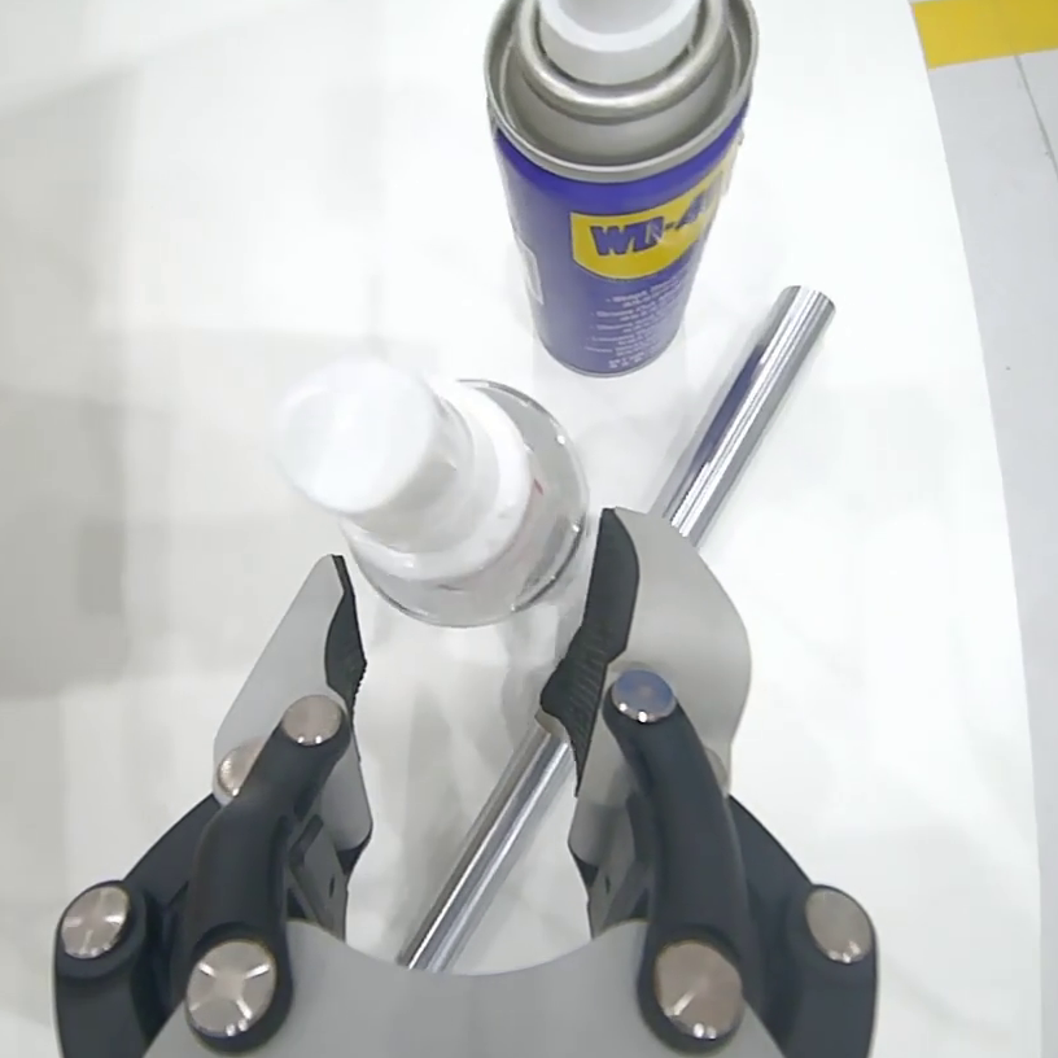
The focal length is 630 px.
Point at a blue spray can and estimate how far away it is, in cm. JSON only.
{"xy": [625, 174], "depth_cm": 9.9}
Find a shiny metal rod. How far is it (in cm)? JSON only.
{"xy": [748, 407], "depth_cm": 17.6}
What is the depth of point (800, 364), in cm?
17.7
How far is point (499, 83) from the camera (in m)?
0.10
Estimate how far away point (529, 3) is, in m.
0.09
